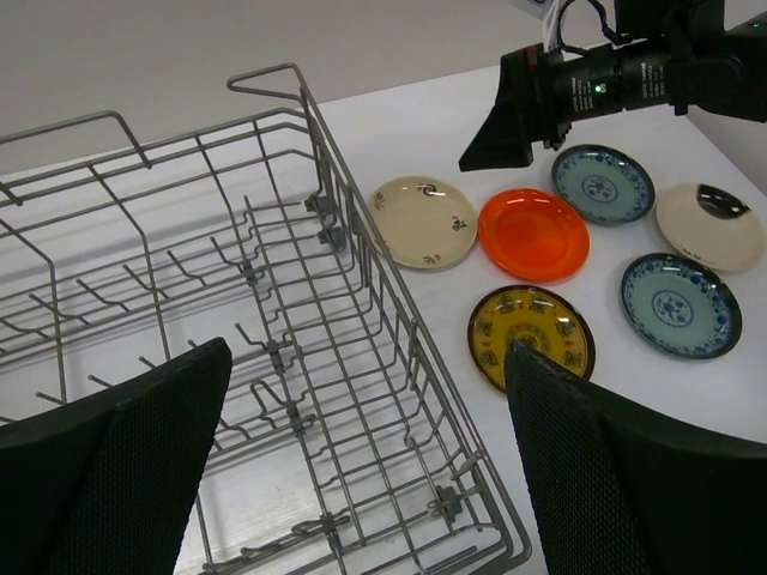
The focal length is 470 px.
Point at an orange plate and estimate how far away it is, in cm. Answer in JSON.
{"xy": [533, 234], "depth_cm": 63.9}
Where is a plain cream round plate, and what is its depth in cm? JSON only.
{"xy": [424, 218], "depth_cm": 64.6}
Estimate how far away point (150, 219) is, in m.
0.62
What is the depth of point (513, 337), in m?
0.56
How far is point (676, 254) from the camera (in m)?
0.64
